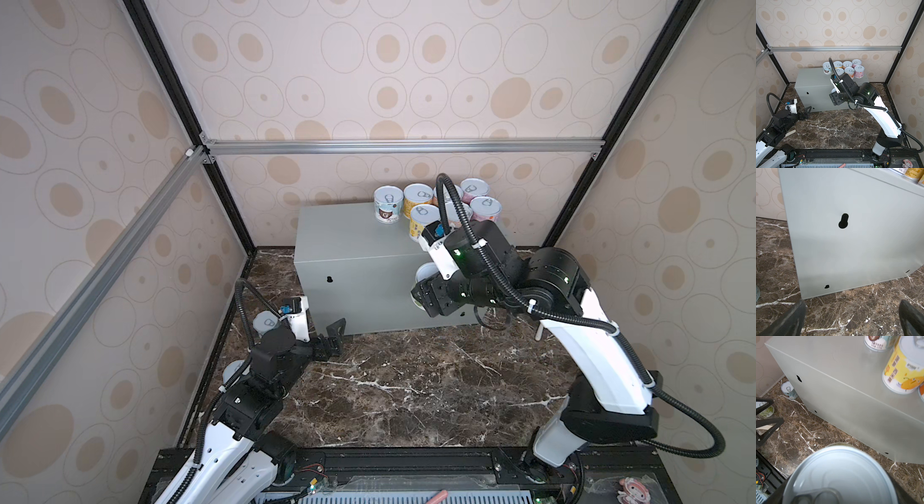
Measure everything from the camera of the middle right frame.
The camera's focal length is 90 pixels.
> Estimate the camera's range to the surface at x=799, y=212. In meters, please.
The depth is 0.121 m.
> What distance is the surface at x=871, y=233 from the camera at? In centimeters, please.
It's about 17.2 cm away.
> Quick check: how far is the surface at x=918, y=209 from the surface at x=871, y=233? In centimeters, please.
9.2 cm or so.
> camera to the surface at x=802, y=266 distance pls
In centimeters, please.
I'd say 19.8 cm.
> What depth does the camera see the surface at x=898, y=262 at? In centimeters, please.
30.5 cm, roughly.
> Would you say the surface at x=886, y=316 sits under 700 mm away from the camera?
Yes.
